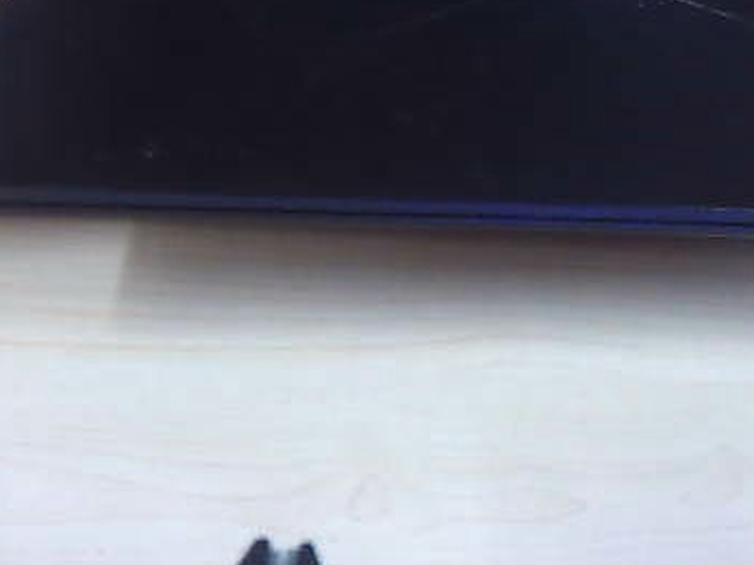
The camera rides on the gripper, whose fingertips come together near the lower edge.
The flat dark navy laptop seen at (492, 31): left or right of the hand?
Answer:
For the flat dark navy laptop seen at (492, 31), it's right.
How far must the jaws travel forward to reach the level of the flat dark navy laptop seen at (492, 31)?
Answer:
Something like 210 mm.
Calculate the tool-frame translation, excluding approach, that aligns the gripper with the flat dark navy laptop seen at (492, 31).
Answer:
Aligning the claw with the flat dark navy laptop seen at (492, 31) in the tool frame takes 41 mm to the right and 28 mm down.
